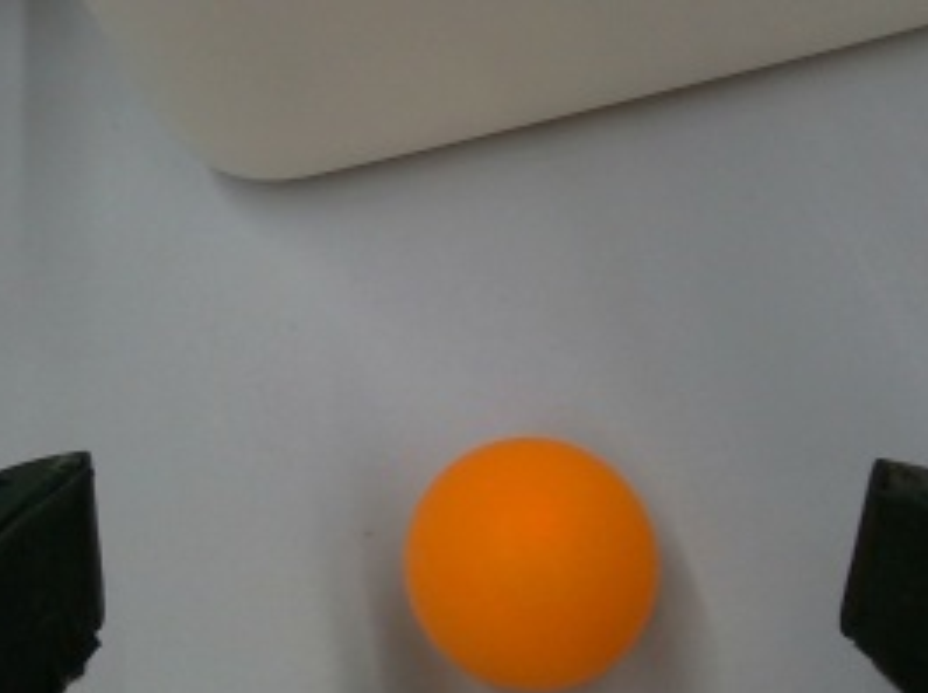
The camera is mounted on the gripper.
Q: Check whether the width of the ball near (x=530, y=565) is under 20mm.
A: No.
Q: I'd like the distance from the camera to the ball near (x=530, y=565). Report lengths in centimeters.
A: The ball near (x=530, y=565) sits about 10.7cm away.
